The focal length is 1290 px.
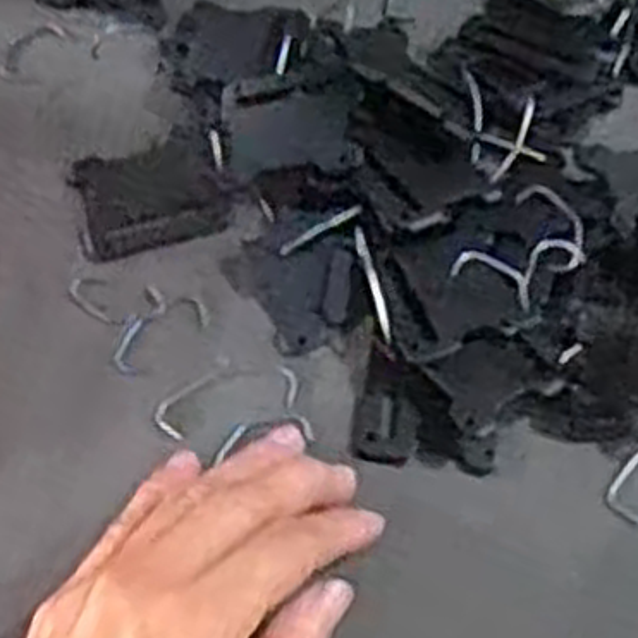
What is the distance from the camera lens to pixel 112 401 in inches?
16.10

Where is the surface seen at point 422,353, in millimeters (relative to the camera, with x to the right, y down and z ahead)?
(31, 11, 402)

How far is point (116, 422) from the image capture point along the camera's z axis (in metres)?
0.405

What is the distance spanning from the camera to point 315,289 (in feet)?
1.412

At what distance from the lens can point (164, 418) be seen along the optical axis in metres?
0.408

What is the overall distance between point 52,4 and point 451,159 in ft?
0.570

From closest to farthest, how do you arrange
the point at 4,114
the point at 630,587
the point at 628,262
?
the point at 630,587 → the point at 628,262 → the point at 4,114

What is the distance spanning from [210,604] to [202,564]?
1.6cm

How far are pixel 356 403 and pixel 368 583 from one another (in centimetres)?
5.9

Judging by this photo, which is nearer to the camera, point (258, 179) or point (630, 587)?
point (630, 587)

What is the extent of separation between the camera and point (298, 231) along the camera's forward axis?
0.438m

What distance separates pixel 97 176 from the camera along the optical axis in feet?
1.494

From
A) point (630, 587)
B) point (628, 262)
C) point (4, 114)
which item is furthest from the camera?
point (4, 114)

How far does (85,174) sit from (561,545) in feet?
0.676

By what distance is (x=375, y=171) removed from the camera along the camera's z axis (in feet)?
1.434

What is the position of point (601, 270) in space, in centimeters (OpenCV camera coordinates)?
(9.0, -1.5, 42.6)

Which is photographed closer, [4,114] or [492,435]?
[492,435]

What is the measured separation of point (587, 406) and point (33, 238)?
193mm

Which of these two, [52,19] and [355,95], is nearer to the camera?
[355,95]

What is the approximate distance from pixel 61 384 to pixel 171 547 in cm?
9.2

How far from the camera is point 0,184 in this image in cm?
45.5

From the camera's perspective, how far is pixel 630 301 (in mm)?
415

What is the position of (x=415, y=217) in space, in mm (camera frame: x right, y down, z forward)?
(31, -33, 432)
